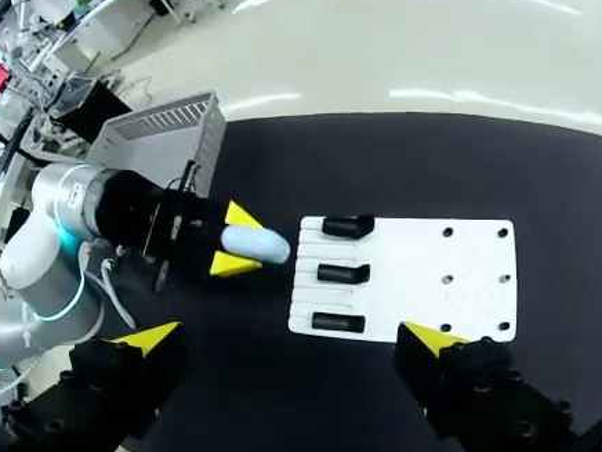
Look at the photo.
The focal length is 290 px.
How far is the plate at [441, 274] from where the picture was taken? 33 centimetres.
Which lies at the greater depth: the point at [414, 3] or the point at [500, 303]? The point at [414, 3].
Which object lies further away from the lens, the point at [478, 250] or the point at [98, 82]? The point at [98, 82].
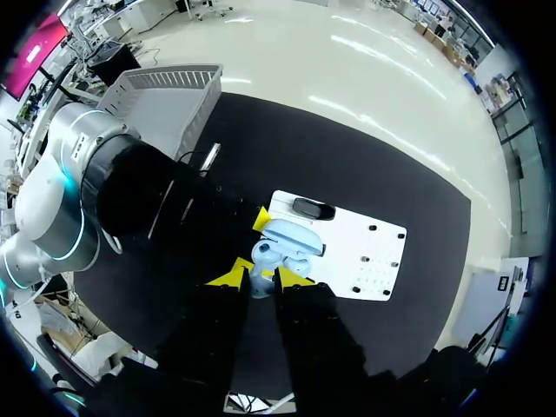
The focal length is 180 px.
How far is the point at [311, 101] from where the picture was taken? 124 centimetres.
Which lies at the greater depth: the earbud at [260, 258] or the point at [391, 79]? The point at [391, 79].
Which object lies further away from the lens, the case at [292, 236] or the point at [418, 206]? The point at [418, 206].
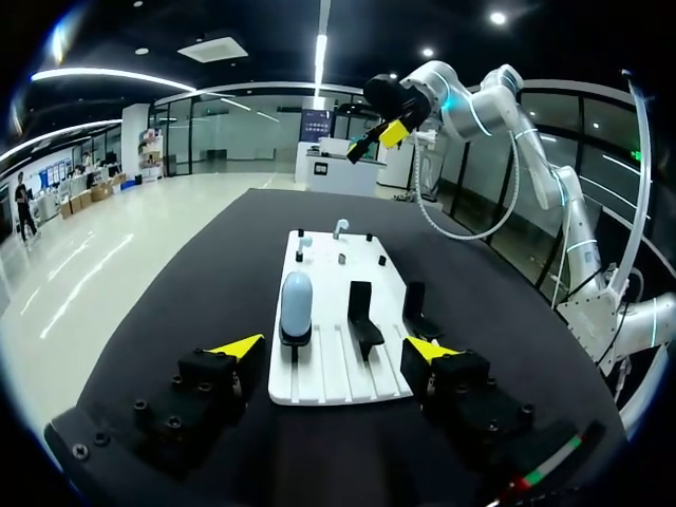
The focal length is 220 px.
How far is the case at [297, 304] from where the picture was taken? 16 centimetres.
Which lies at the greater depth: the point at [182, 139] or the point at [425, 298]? The point at [182, 139].
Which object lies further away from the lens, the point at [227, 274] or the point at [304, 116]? The point at [304, 116].
